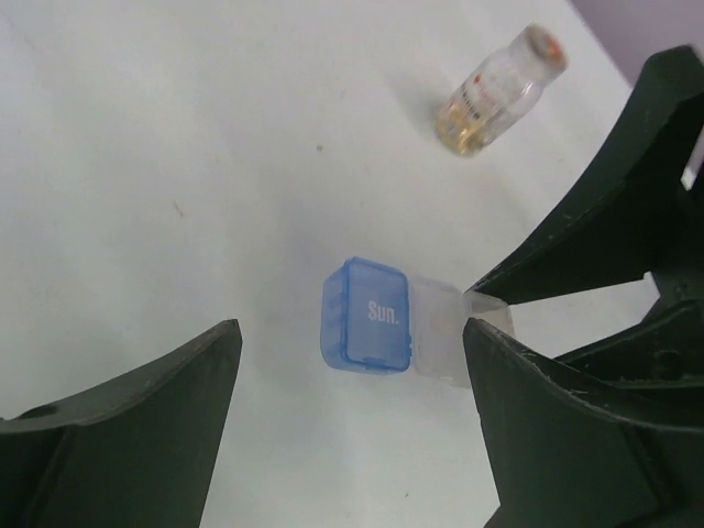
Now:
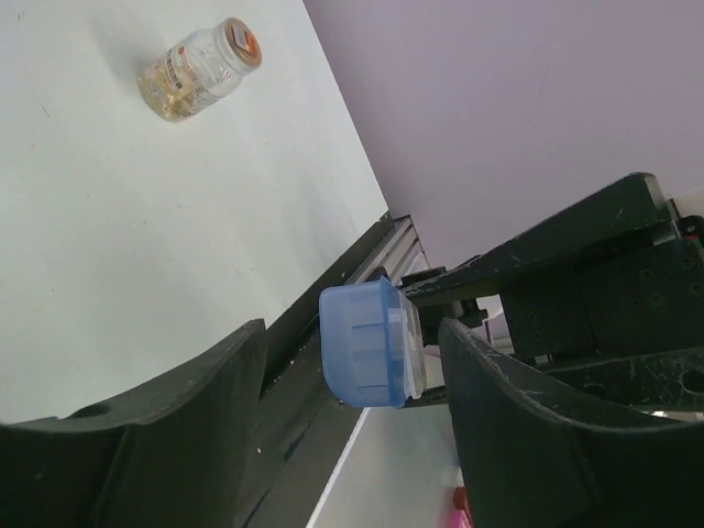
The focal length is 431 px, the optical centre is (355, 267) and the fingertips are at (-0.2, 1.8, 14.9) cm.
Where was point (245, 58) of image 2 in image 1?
[550, 64]
